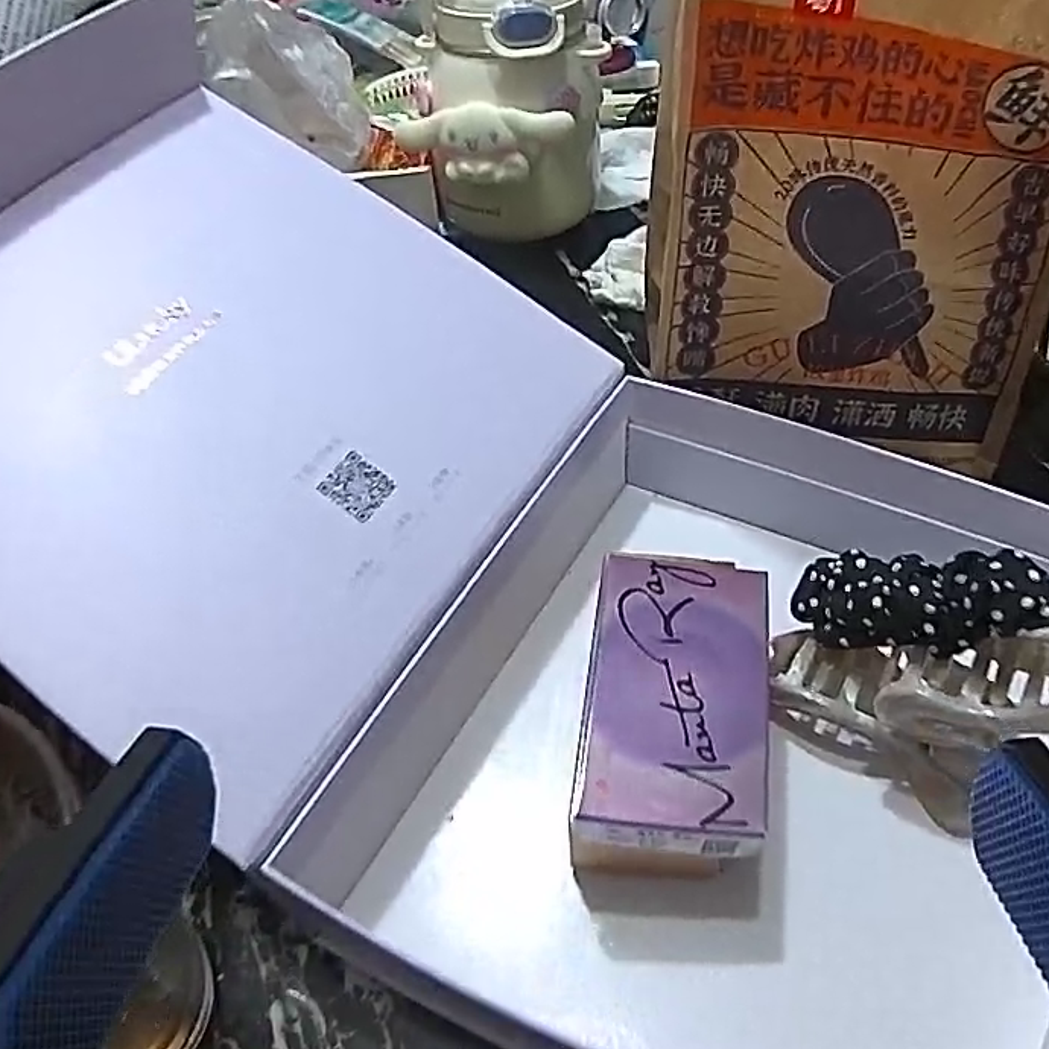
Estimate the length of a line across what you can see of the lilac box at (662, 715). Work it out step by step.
True size: about 5.1 cm
Opposite edges: (584, 710), (768, 724)
Size in the image = sqrt((768 - 584)^2 + (724 - 710)^2) = 185 px
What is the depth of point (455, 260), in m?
0.346
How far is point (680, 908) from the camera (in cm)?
25.8
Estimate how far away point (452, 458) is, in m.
0.300
